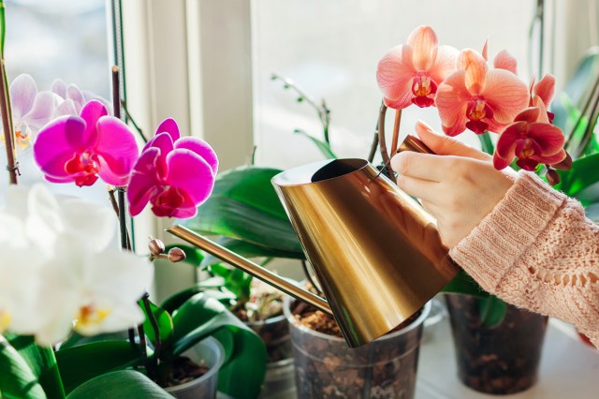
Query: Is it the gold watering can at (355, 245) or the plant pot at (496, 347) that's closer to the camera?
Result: the gold watering can
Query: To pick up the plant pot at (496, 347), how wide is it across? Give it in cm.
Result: roughly 11.7 centimeters
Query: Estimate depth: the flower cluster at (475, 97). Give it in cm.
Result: roughly 82.4 centimeters
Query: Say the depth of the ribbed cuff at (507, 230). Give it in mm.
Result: roughly 830 millimeters
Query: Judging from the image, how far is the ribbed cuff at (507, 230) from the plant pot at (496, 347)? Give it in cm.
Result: roughly 41.9 centimeters
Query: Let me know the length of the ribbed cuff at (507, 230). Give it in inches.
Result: roughly 3.9 inches
